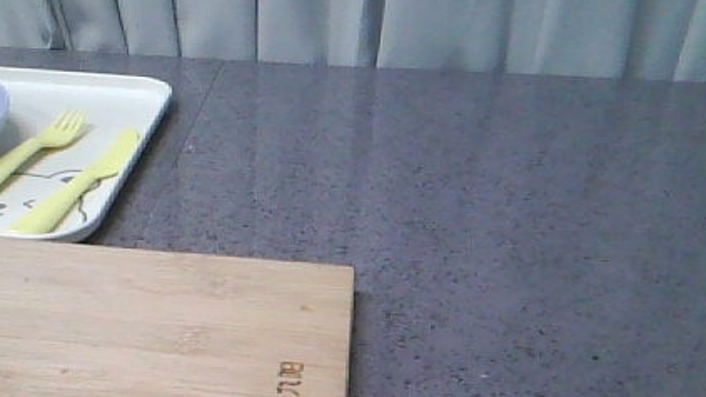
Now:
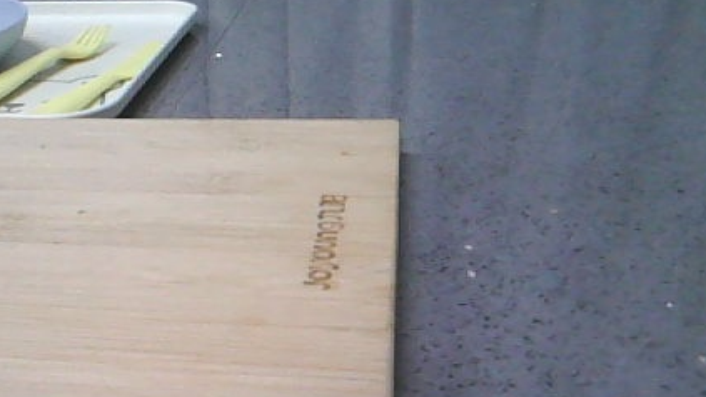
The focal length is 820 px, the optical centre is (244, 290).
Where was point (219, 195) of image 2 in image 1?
[189, 357]
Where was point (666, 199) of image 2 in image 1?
[582, 367]
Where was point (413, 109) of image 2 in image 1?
[368, 234]
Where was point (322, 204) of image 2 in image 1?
[281, 374]
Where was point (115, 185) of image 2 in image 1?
[95, 337]
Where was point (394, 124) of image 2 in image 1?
[349, 271]
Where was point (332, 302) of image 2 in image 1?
out of view
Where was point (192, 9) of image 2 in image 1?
[167, 90]
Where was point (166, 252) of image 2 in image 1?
out of view
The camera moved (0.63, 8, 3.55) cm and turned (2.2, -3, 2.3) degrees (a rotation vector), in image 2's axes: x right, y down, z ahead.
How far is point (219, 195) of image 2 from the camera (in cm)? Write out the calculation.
Same point in image 1: (189, 357)
Lens distortion: small
Corrected for the turn = (189, 357) rotated by (-2.2, 3, -2.3) degrees = (235, 390)
Shift in y = 390 - 195 = 195 px
Pixels from centre = 390 - 290 = 100 px
Depth = (focal length * move down - pixels from centre * move ahead) / shift = (820 * 8 - 100 * 3.55) / 195 = (6560 - 355) / 195 = 6205 / 195 = 31.8 cm
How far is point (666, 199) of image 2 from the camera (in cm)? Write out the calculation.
Same point in image 1: (582, 367)
Lens distortion: small
Corrected for the turn = (582, 367) rotated by (-2.2, 3, -2.3) degrees = (638, 386)
Shift in y = 386 - 199 = 187 px
Pixels from centre = 386 - 290 = 96 px
Depth = (focal length * move down - pixels from centre * move ahead) / shift = (820 * 8 - 96 * 3.55) / 187 = (6560 - 340.8) / 187 = 6219.2 / 187 = 33.3 cm
